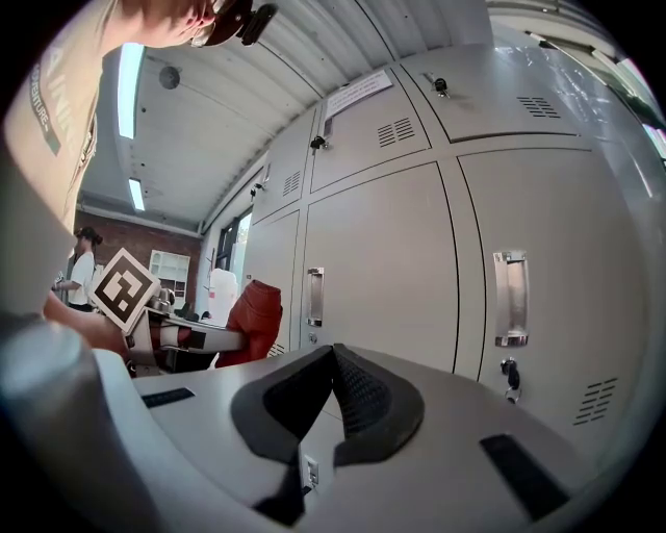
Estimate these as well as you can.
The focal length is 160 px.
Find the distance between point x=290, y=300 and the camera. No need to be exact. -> roughly 322 mm
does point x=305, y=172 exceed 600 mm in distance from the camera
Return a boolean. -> false
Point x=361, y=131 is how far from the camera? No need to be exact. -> roughly 276 mm
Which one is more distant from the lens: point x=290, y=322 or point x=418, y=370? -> point x=290, y=322
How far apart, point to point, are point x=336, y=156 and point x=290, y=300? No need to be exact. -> roughly 331 mm
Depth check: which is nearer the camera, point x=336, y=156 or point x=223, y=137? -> point x=336, y=156
